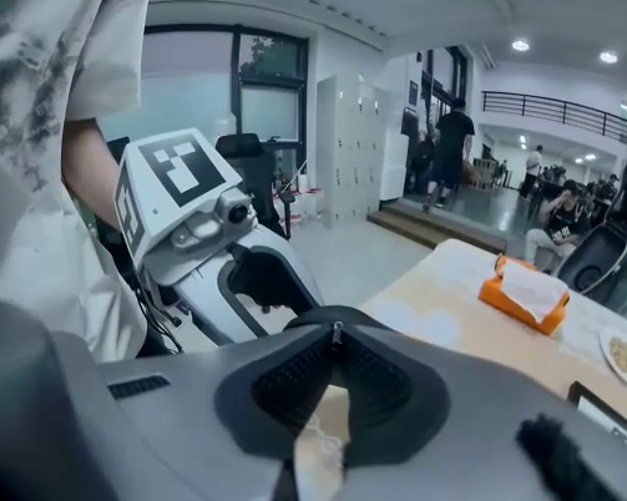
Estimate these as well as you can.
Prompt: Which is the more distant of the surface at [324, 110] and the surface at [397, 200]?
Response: surface at [397, 200]

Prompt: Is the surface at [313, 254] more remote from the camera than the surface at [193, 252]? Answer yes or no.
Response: Yes

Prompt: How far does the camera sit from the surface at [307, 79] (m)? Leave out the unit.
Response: 1.93

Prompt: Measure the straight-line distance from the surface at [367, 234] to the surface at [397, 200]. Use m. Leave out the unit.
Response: 1.10

